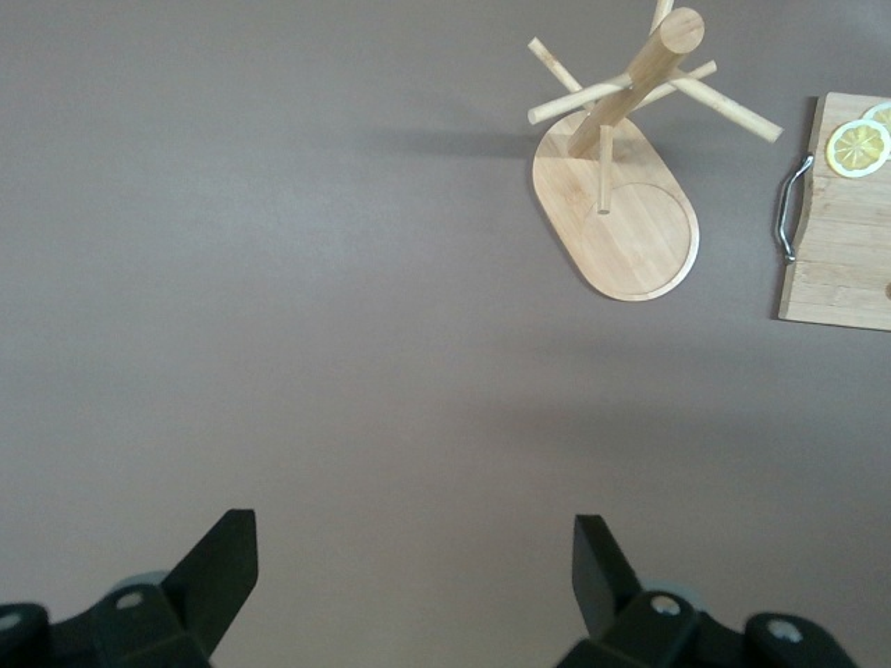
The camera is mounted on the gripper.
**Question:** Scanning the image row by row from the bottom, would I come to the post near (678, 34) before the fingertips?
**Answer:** no

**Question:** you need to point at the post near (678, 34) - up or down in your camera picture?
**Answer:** up

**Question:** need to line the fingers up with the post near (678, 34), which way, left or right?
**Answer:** right

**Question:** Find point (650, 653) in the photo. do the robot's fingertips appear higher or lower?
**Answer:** higher

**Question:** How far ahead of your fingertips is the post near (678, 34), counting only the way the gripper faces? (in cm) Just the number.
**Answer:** 15.3

